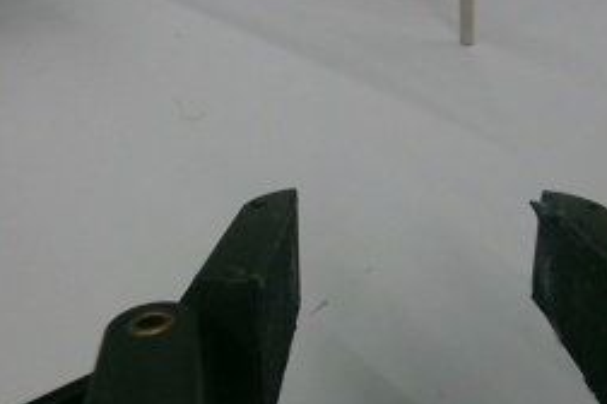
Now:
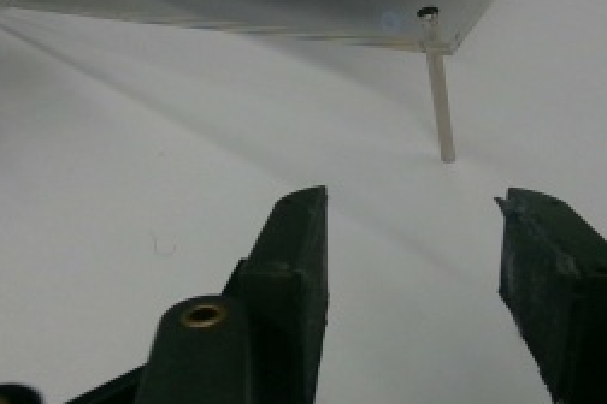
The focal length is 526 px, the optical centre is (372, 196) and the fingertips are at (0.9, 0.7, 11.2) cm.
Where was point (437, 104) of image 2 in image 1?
out of view
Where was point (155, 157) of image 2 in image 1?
[171, 39]
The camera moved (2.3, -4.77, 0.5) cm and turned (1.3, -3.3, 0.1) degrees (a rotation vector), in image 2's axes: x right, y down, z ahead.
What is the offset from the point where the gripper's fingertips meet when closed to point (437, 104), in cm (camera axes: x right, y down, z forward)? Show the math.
Match in image 1: out of view, so can't triangulate
Depth ≈ 21.5 cm
Right of the camera = (x - centre x) × depth / focal length = (437 - 372) × 21.5 / 526 = 2.7 cm
Down from the camera = (y - centre y) × depth / focal length = (104 - 196) × 21.5 / 526 = -3.8 cm
Offset = (right, down, depth) - fingertips = (2.7, -3.8, 21.5) - (0.9, 0.7, 11.2) = (1.8, -4.5, 10.3) cm
Between the fingers? no
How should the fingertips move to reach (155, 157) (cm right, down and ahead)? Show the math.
Match in image 1: (171, 39)
Lens distortion: small
Corrected for the turn = (171, 39) rotated by (-1.3, 3.3, -0.1) degrees = (206, 55)
Disparity in y = 55 - 157 = -102 px
Pixels from centre = 55 - 196 = -141 px
Depth = (focal length × move down - pixels from centre × move ahead) / disparity = (526 × (-4.77) - (-141) × 0.5) / (-102) = (-2509.02 - (-70.5)) / (-102) = -2438.52 / (-102) = 23.9 cm
Right of the camera = (x - centre x) × depth / focal length = (155 - 372) × 23.9 / 526 = -9.9 cm
Down from the camera = (y - centre y) × depth / focal length = (157 - 196) × 23.9 / 526 = -1.8 cm
Offset = (right, down, depth) - fingertips = (-9.9, -1.8, 23.9) - (0.9, 0.7, 11.2) = (-10.8, -2.5, 12.7) cm
Between the fingers? no
